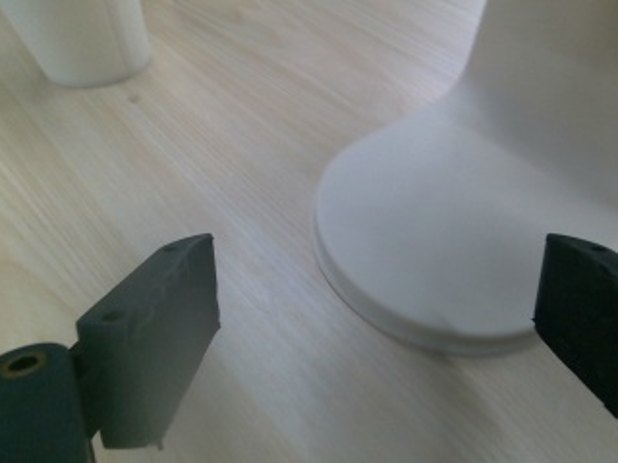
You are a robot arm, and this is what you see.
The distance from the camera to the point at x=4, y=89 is 21.8 cm.
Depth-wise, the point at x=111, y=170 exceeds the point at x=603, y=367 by 11.3 cm.
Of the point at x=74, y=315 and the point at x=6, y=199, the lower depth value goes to the point at x=74, y=315.
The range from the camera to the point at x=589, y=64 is 14.0 cm.
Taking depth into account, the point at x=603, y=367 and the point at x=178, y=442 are 10.1 cm apart.
